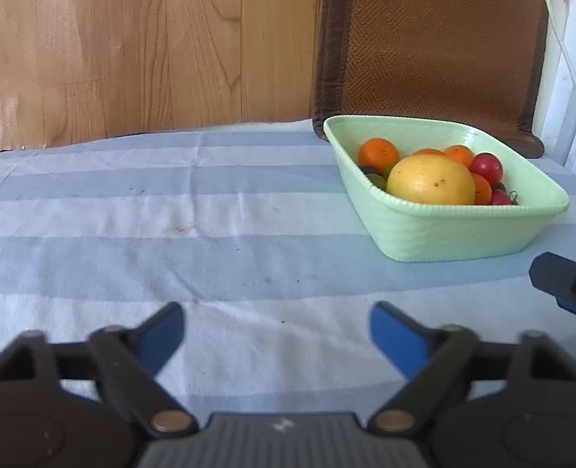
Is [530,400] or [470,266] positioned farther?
[470,266]

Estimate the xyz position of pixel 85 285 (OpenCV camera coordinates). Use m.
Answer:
(-0.126, 0.033, 0.210)

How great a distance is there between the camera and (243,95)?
452 millimetres

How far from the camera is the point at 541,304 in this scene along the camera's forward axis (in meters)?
0.214

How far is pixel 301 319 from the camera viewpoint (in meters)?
0.203

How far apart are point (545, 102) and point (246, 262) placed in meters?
0.607

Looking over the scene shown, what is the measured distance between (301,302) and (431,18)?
1.351ft

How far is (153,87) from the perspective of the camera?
16.67 inches

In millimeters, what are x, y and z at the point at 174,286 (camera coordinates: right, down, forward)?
(-67, 32, 218)

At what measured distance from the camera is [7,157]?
0.382 m

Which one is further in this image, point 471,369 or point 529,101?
point 529,101

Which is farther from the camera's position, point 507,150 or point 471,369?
point 507,150

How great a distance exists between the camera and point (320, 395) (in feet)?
0.539

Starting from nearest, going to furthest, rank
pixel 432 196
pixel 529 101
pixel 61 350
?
1. pixel 61 350
2. pixel 432 196
3. pixel 529 101

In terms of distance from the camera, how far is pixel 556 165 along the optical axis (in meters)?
0.447

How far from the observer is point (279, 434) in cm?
5.7

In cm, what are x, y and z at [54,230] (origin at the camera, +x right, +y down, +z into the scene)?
(-18.0, -0.1, 25.3)

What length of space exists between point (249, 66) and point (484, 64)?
1.101ft

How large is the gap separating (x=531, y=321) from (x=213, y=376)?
7.67 inches

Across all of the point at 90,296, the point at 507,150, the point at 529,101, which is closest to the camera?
the point at 90,296

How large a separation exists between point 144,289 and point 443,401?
18.7 centimetres

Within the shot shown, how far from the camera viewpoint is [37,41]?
35.1cm

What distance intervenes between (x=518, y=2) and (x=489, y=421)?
587 mm
